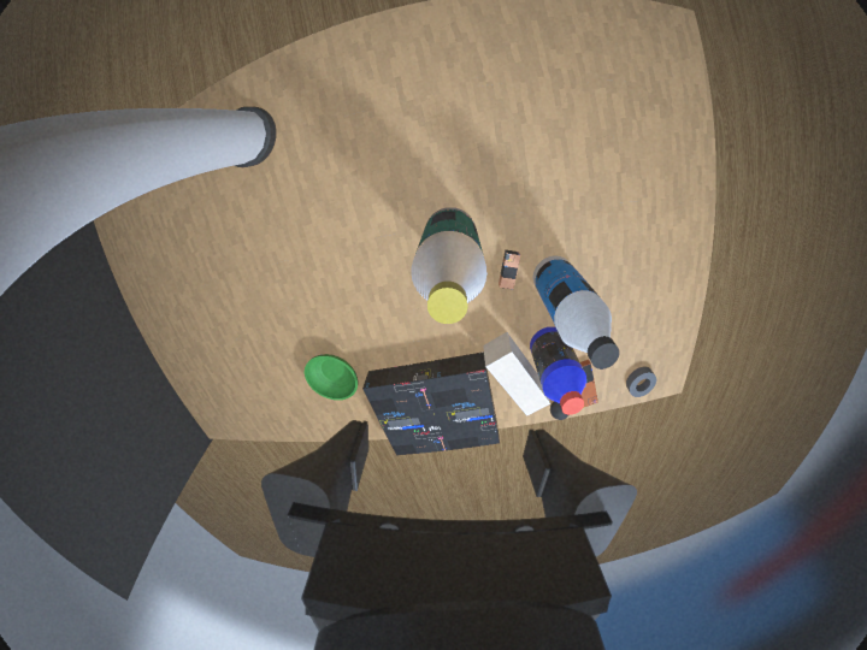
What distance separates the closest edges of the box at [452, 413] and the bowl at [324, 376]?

14 mm

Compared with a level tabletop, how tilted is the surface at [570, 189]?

0 degrees

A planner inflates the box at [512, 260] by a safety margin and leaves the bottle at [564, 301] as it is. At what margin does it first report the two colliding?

28 mm

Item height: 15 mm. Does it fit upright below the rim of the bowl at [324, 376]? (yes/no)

yes

